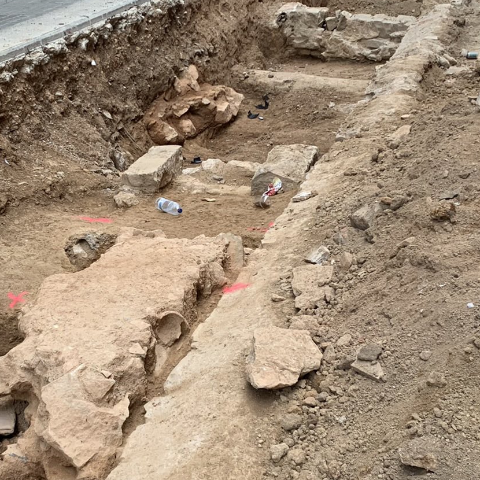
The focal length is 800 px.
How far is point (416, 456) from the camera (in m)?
2.479
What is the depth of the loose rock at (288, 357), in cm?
317.4
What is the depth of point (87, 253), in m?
4.914
